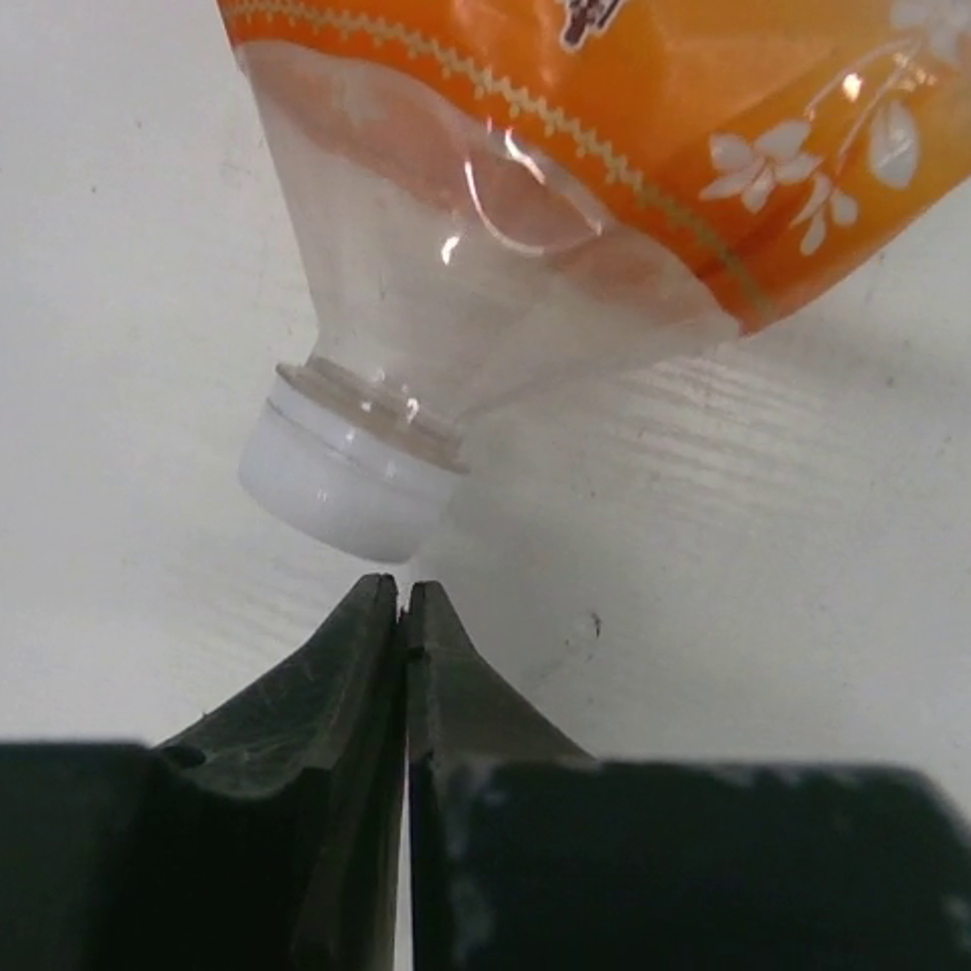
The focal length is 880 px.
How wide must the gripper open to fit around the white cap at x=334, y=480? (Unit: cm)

Roughly 1.6 centimeters.

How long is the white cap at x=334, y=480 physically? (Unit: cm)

Roughly 2.8 centimeters.

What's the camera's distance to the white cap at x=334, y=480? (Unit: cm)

Roughly 11.8 centimeters.

